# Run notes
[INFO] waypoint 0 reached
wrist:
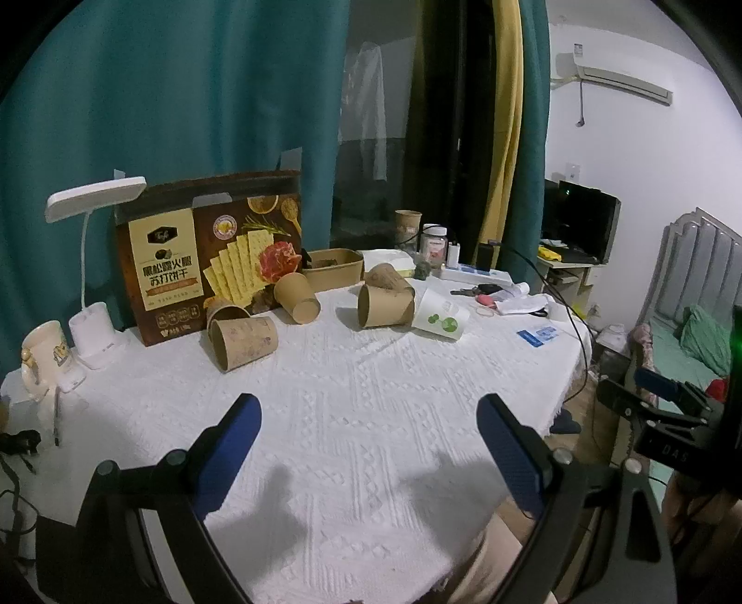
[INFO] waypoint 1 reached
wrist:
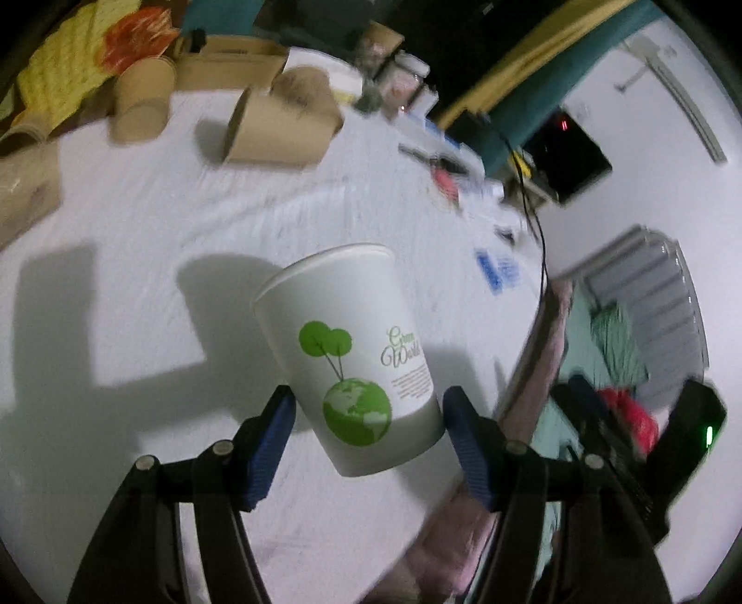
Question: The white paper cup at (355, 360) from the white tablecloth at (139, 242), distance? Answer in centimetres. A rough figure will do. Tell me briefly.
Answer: They're about 17 centimeters apart.

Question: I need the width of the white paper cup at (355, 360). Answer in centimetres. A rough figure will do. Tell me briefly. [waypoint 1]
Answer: 5 centimeters or so.

